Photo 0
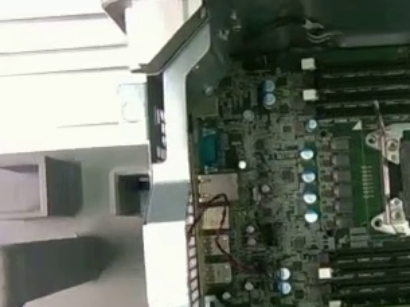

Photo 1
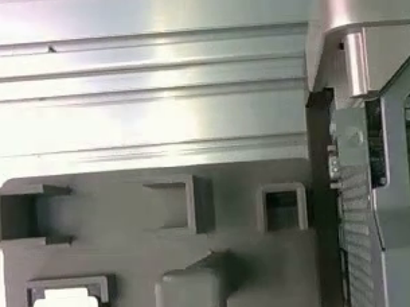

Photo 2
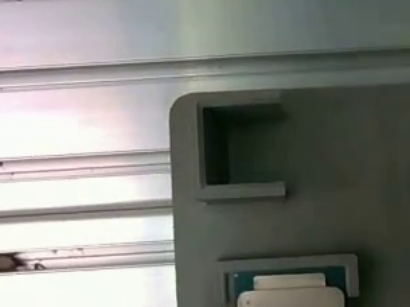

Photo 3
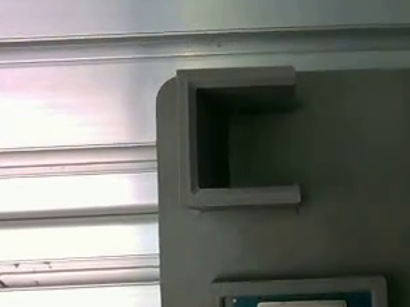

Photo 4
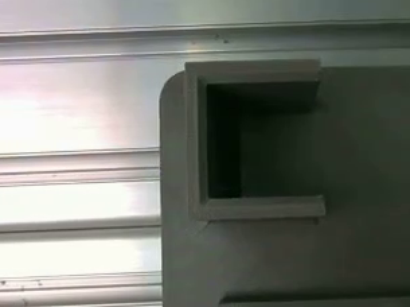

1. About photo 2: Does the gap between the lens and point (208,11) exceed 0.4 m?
no
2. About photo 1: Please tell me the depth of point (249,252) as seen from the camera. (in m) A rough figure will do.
0.36 m
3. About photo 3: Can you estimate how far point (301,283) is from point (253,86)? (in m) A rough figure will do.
0.06 m
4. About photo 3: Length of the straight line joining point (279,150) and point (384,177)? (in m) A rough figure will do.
0.04 m
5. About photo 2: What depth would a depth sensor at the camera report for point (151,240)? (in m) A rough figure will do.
0.24 m
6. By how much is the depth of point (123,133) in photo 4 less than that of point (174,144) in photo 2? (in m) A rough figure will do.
0.05 m
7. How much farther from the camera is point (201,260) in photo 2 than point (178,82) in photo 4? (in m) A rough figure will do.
0.05 m
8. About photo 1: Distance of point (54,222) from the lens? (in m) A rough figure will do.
0.39 m
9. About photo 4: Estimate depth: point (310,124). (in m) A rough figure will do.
0.17 m
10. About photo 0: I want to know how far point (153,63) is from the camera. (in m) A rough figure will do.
0.23 m
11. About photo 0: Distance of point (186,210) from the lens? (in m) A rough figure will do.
0.21 m
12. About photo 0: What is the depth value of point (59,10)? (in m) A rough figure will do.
0.41 m
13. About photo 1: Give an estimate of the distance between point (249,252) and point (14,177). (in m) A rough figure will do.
0.17 m
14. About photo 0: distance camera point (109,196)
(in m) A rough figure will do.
0.38 m
